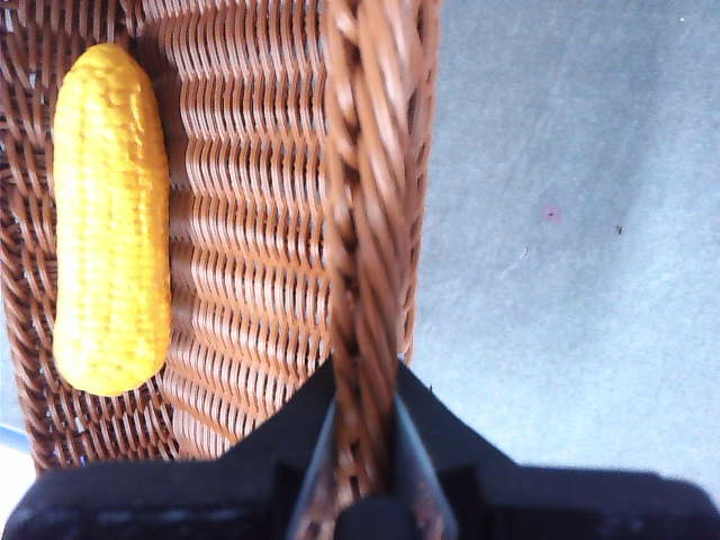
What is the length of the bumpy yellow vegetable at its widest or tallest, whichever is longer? 14.6 cm.
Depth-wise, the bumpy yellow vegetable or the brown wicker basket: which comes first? The brown wicker basket.
